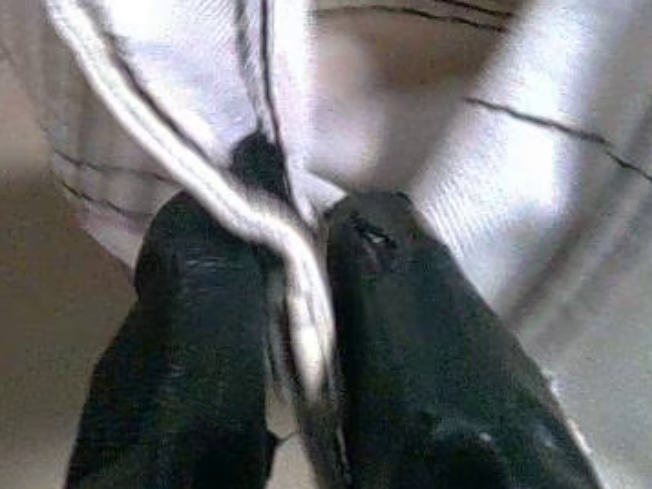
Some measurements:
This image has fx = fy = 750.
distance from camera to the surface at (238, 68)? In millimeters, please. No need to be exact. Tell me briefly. 92 mm, roughly.
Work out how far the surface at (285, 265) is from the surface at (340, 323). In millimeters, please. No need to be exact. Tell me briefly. About 8 mm.
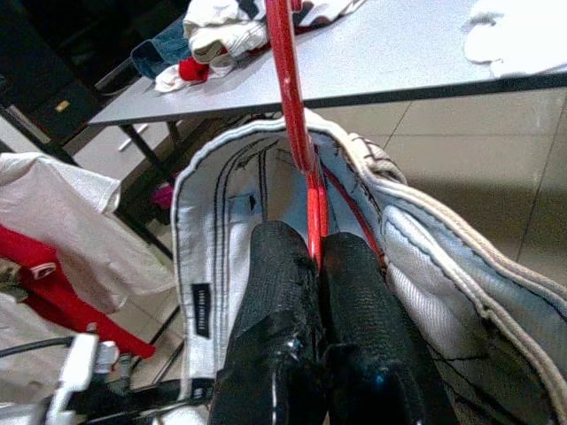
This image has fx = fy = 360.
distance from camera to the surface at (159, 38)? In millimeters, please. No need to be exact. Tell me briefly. 916 mm, roughly.
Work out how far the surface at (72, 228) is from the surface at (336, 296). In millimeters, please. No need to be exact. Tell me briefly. About 912 mm.
